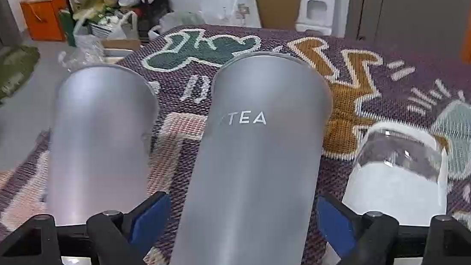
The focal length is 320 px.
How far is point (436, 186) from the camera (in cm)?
14.7
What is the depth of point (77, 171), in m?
0.16
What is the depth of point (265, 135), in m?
0.17
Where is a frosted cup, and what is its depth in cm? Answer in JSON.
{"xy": [245, 216], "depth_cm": 14.5}
